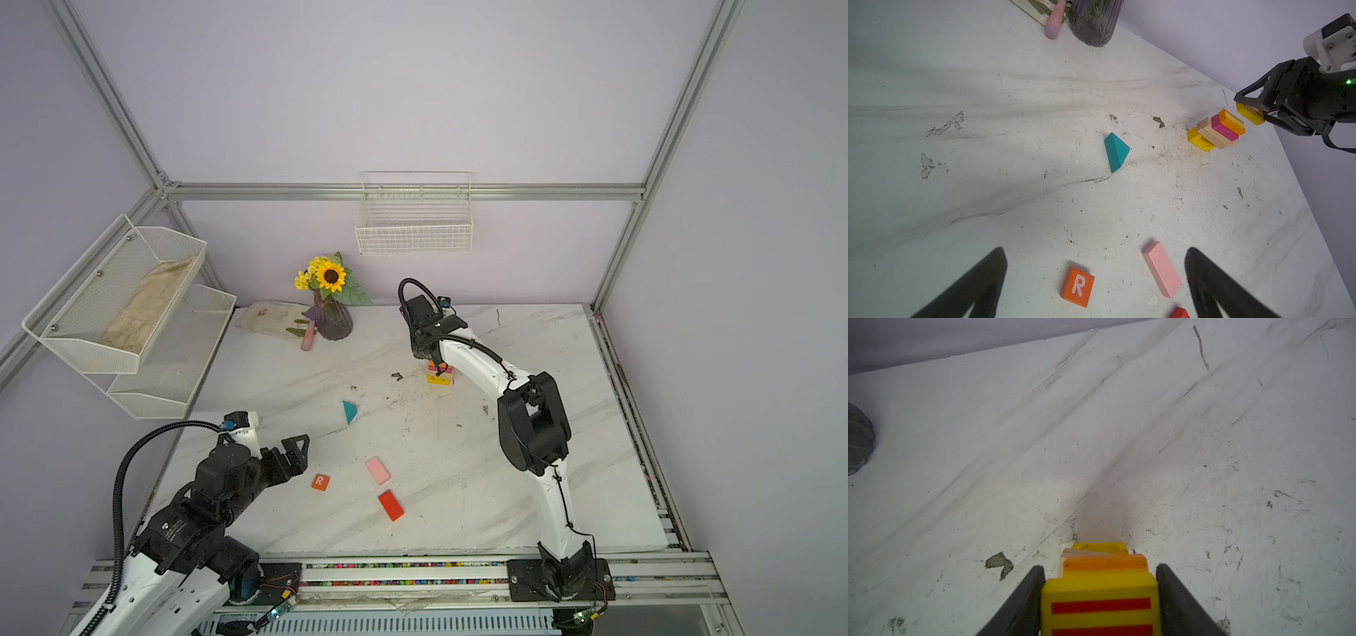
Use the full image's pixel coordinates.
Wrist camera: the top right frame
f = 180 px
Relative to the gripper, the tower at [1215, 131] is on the right.
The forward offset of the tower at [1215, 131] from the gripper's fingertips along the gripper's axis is 29.5 cm.
